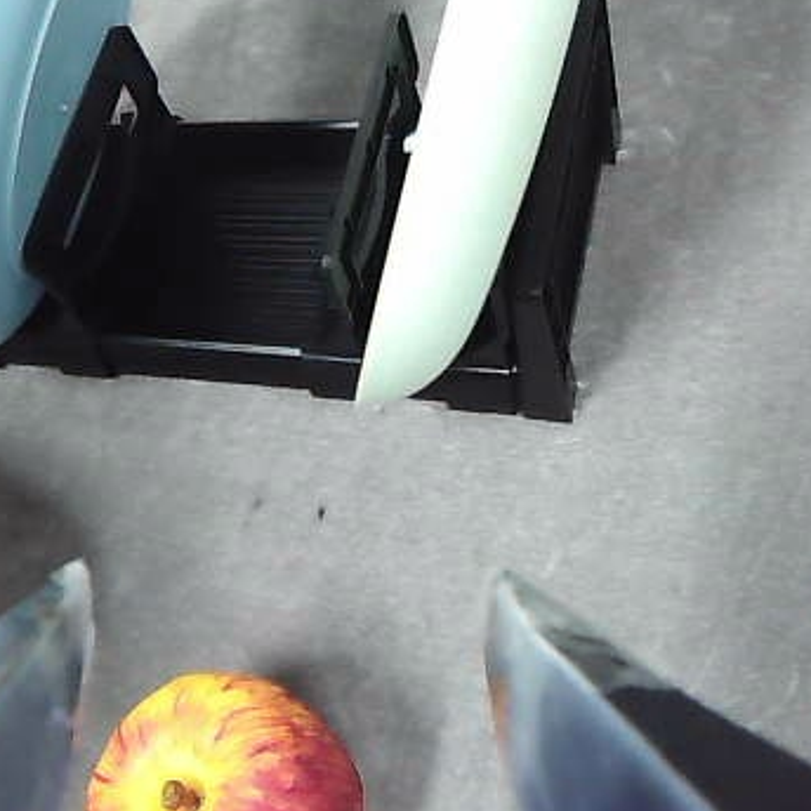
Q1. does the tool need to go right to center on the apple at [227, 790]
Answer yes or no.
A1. no

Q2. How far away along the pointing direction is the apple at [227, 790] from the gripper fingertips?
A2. 4 inches

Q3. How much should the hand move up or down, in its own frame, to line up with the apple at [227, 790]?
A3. down by 5 inches

